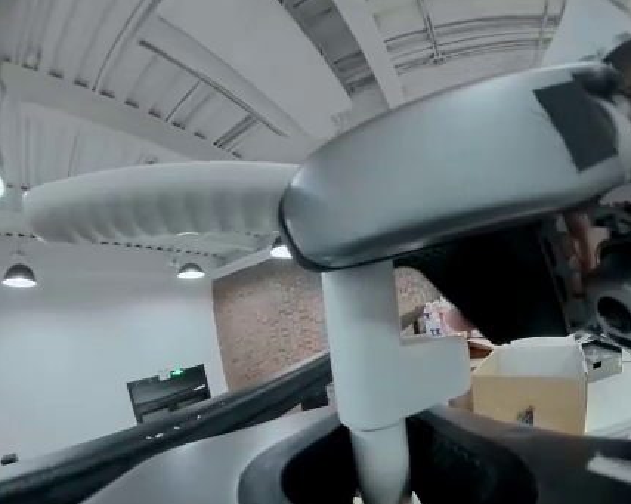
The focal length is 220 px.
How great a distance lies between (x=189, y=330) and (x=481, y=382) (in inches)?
244.39

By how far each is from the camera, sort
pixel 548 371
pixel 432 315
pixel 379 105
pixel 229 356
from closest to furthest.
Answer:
1. pixel 548 371
2. pixel 432 315
3. pixel 379 105
4. pixel 229 356

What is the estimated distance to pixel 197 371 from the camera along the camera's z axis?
507.7cm

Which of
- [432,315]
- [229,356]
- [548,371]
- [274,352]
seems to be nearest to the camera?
[548,371]

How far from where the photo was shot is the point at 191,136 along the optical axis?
225.5 cm

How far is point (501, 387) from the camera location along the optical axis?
308mm

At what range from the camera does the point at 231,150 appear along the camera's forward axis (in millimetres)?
2641

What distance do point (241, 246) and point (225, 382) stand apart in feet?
12.261

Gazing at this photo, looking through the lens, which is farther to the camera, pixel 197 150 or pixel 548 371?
pixel 197 150

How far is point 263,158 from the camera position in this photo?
2884 mm

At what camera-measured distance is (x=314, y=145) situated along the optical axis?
2.724 m

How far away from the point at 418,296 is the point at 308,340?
2.329 metres

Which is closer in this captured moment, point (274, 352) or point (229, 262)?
point (274, 352)

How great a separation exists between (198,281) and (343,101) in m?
5.563

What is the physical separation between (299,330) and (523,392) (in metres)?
4.362

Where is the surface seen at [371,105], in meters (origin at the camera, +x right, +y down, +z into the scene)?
(0.496, -1.537, 2.133)

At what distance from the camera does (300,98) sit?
1.684m

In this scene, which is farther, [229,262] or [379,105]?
[229,262]

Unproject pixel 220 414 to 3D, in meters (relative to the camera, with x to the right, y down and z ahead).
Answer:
(-0.159, 0.236, 0.288)

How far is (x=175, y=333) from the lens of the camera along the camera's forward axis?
4.909 m

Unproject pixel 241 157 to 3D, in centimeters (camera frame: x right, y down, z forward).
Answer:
(-93.3, -116.9, 279.9)

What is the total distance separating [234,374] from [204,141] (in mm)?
5347

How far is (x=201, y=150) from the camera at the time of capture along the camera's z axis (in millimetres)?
2348
